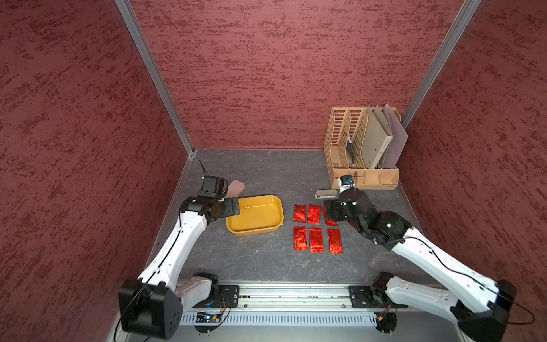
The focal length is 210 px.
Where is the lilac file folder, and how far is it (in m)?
(392, 157), 1.028 m
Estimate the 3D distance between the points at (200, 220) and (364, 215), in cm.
41.8
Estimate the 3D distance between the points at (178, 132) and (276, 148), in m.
0.556
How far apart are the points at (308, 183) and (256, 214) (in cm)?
31.6
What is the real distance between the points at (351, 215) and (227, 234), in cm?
57.9
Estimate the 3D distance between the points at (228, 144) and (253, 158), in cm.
18.1
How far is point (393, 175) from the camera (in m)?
1.055
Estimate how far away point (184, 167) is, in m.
1.216
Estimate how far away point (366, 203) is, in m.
0.532
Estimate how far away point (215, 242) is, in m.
0.883
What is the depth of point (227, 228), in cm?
85.6
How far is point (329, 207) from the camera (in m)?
0.672
